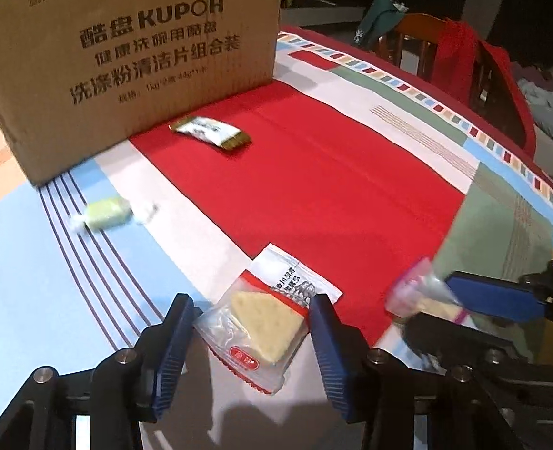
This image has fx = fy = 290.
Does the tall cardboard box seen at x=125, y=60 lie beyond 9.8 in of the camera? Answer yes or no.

no

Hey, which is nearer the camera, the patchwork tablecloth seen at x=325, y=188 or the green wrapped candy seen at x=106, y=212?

green wrapped candy

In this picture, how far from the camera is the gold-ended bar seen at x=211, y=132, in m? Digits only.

0.188

